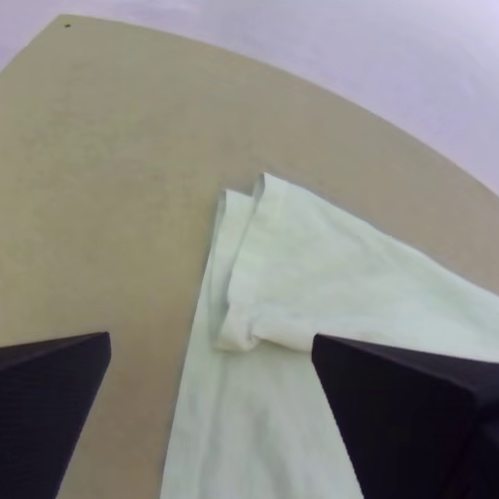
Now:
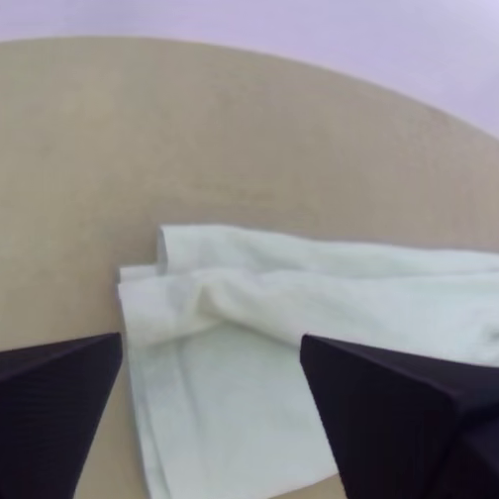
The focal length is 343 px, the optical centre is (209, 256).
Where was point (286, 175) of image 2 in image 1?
[362, 180]
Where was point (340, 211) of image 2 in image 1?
[399, 220]
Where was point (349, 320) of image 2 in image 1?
[396, 302]
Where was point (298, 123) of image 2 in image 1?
[377, 151]
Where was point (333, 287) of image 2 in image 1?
[386, 271]
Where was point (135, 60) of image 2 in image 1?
[266, 72]
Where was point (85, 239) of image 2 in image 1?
[206, 161]
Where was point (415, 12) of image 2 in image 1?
[482, 101]
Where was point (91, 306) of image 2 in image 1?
[196, 205]
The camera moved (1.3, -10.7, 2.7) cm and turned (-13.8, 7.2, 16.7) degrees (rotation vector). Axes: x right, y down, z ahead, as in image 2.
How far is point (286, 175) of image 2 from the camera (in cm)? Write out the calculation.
Same point in image 1: (362, 180)
Lens distortion: too large to triangulate
Depth ≈ 23.7 cm
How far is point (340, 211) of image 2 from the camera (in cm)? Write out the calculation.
Same point in image 1: (399, 220)
Lens distortion: too large to triangulate
Depth ≈ 24.4 cm
